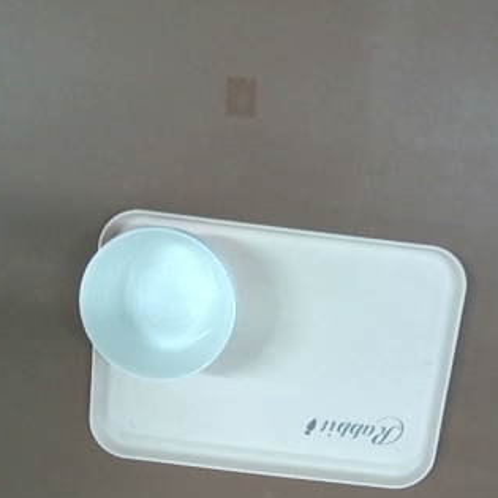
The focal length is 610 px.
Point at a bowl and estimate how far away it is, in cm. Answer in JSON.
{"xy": [158, 304], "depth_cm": 50.7}
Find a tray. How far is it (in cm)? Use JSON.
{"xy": [320, 369], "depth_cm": 53.3}
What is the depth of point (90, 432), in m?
0.548
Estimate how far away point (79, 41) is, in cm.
47.9
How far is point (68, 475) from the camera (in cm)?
55.7
